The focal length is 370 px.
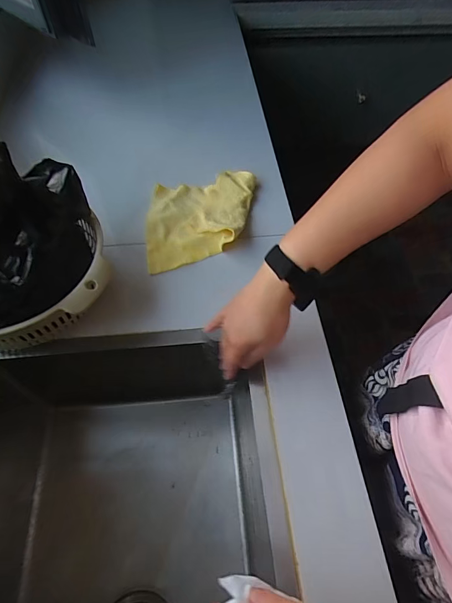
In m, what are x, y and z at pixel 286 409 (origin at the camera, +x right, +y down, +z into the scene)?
(0.086, 0.154, 0.519)

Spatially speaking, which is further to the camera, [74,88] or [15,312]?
[74,88]

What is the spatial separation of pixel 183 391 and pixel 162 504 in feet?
0.632

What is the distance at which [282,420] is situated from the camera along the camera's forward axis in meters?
0.516

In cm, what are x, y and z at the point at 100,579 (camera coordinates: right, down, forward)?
(-20.5, 45.4, 59.7)

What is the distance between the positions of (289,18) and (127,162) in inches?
29.76

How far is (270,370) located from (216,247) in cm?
22.8

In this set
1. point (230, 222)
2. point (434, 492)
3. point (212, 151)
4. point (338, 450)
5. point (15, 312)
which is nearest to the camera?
point (434, 492)

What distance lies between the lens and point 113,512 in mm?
635

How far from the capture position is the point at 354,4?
1227 millimetres

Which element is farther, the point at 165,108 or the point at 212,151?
the point at 212,151

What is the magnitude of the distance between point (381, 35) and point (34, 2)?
1.155 m

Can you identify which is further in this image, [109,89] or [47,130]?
[47,130]

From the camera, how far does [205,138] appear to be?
42.11 inches

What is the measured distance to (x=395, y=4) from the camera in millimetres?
1255

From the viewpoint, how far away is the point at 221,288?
0.602 meters

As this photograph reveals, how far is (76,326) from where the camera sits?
52.9 centimetres

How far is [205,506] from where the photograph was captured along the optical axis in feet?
2.014

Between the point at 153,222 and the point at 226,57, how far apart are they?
64.9cm

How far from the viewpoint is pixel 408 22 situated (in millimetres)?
1267

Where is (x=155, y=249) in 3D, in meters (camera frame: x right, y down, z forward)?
(-0.118, -0.088, 0.616)

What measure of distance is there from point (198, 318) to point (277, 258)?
0.709 ft

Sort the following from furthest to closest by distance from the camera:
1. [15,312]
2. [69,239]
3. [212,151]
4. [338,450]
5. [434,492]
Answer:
[212,151] → [69,239] → [338,450] → [15,312] → [434,492]
